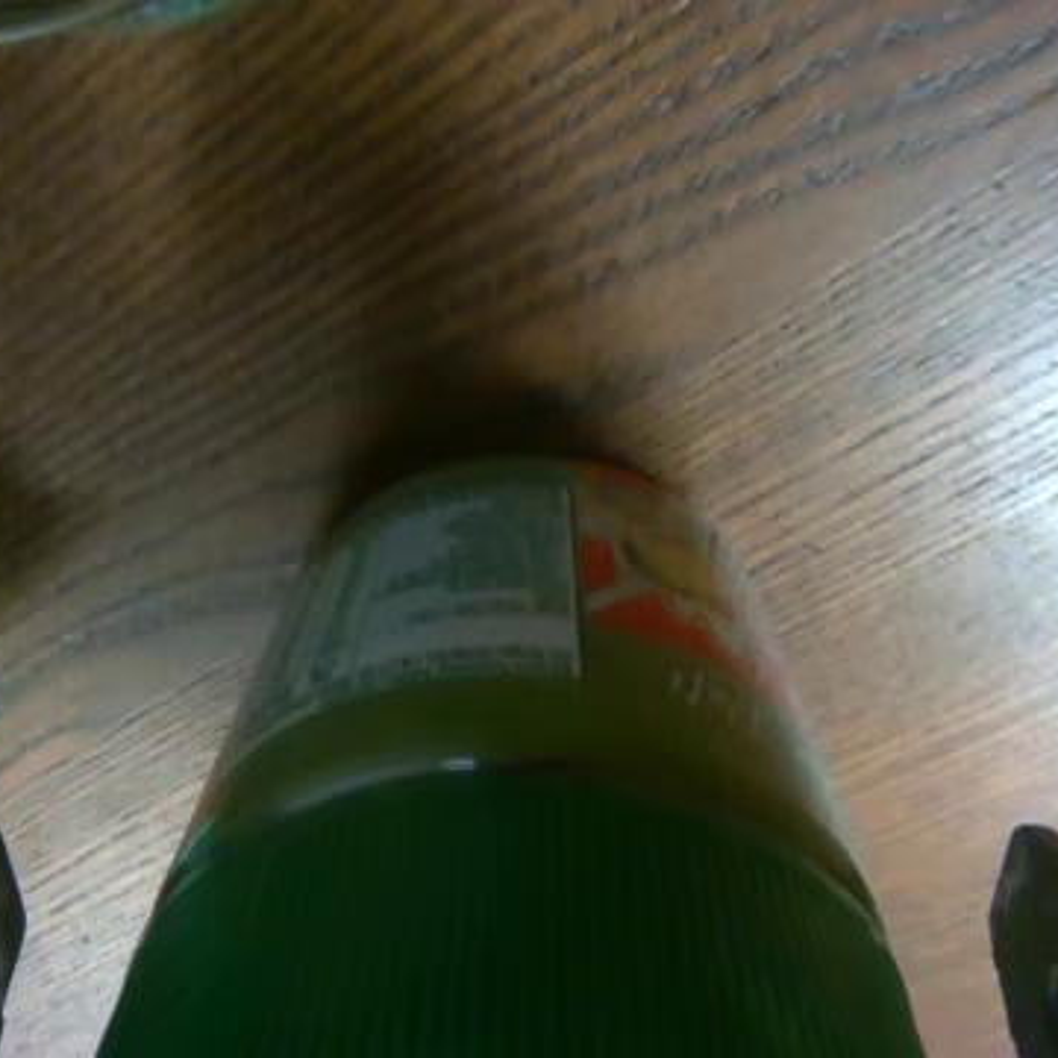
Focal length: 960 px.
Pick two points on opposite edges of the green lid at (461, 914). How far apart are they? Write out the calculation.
Real size ≈ 5.2 cm
Edges: (160, 913), (869, 916)
Size in the image = √((869 − 160)² + (916 − 913)²) = 709 px
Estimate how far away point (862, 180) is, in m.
0.107
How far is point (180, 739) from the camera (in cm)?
14.8
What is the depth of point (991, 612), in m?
0.133
